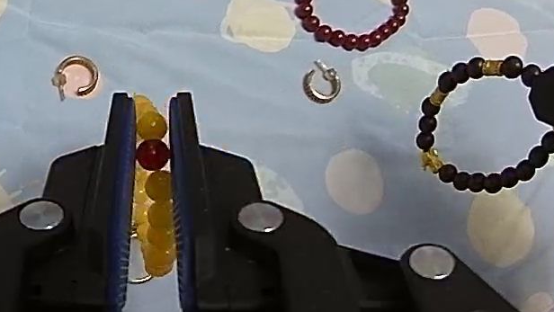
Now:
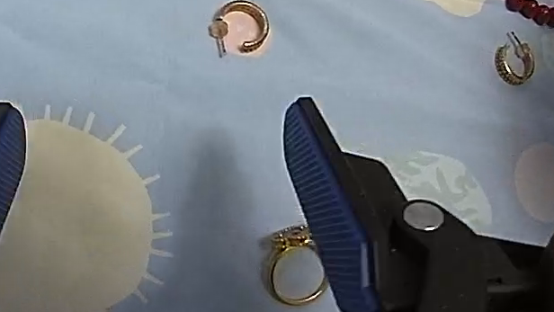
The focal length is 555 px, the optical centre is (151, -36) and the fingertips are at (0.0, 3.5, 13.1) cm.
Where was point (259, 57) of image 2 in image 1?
[92, 99]
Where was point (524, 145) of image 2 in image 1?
[334, 151]
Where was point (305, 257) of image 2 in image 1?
[141, 247]
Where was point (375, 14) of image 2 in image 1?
[191, 57]
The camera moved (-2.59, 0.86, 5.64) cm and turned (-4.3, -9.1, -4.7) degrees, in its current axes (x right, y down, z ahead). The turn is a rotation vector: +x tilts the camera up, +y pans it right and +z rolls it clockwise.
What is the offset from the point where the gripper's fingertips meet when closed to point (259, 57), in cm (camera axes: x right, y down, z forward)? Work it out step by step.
Same point in image 1: (92, 99)
Lens distortion: small
With the camera's turn undone = (92, 99) rotated by (4.3, 9.1, 4.7) degrees = (172, 53)
Parallax in x = 172 - 259 = -87 px
Pixels from centre = 172 - 151 = 21 px
Depth = (focal length * move right - pixels from centre * move ahead) / parallax = (555 * (-2.59) - 21 * 5.64) / (-87) = (-1437.45 - 118.44) / (-87) = -1555.89 / (-87) = 17.9 cm
Right of the camera ~ 3.6 cm
Down from the camera ~ 3.1 cm
From the fingertips = (right, down, depth) - fingertips = (3.6, 3.1, 17.9) - (0.0, 3.5, 13.1) = (3.6, -0.4, 4.8) cm
Between the fingers? no
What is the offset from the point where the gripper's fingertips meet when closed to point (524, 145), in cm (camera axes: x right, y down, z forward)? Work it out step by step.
Same point in image 1: (334, 151)
Lens distortion: too large to triangulate
Estimated depth ~ 16.0 cm
Right of the camera ~ 13.5 cm
Down from the camera ~ 6.6 cm
From the fingertips = (right, down, depth) - fingertips = (13.5, 6.6, 16.0) - (0.0, 3.5, 13.1) = (13.5, 3.1, 2.9) cm
Between the fingers? no
